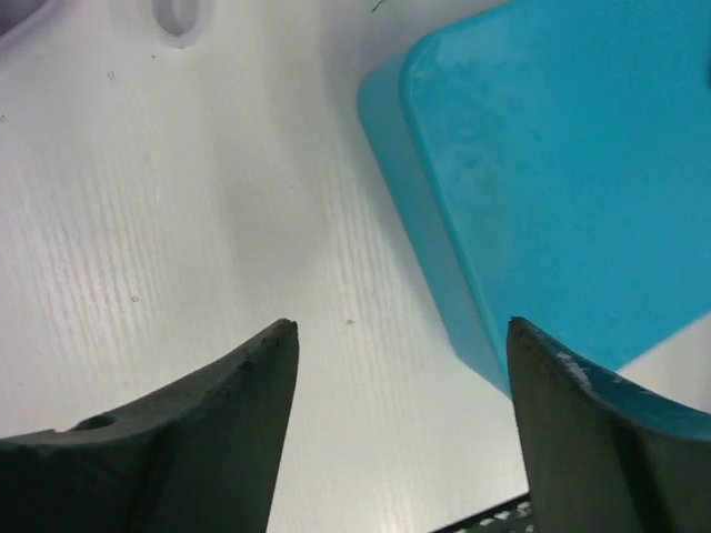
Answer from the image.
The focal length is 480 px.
<question>Along the viewing direction, how far away is pixel [48, 262]?</question>
<answer>Maybe 21.7 cm.</answer>
<question>What depth does the camera see pixel [506, 278] at?</question>
<answer>Depth: 20.8 cm.</answer>
<question>What distance separates pixel [133, 67] from the camera?</question>
<answer>Maybe 21.2 cm.</answer>
<question>Estimate the extra distance from the camera to pixel [324, 443] compared with pixel [160, 151].</question>
<answer>That's about 4.7 cm.</answer>
<question>Is pixel [339, 243] nearer than 50 cm to the camera or not? (Y/N)</question>
<answer>Y.</answer>
<question>For this image, is pixel [397, 24] less than 60 cm away from the camera? (Y/N)</question>
<answer>Y.</answer>
<question>How far is pixel [339, 243] located from pixel [48, 262]?</question>
<answer>I get 12.6 cm.</answer>
